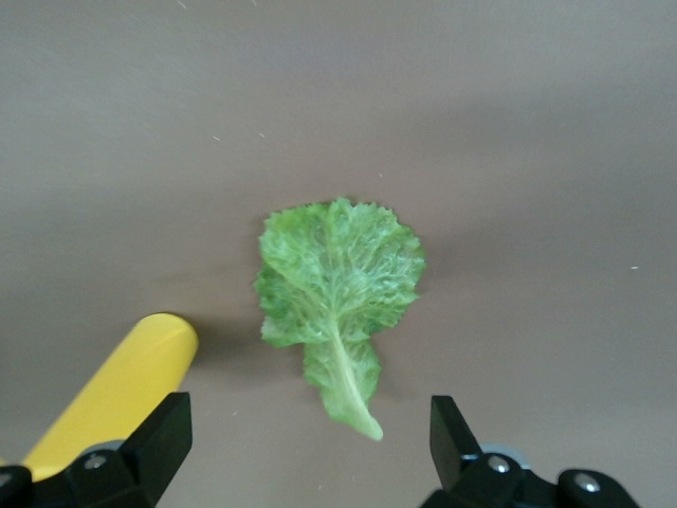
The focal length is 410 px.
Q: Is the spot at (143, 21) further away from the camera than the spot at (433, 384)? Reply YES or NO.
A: NO.
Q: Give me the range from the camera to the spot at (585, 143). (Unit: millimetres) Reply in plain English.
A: It's roughly 262 mm from the lens.
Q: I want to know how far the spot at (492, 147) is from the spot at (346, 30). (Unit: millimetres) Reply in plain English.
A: My estimate is 115 mm.
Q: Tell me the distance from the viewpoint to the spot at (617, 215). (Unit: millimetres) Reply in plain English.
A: 281 mm or so.
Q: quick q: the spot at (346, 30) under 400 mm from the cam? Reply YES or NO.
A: YES.
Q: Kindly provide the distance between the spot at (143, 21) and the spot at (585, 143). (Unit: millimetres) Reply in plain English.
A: 279 mm
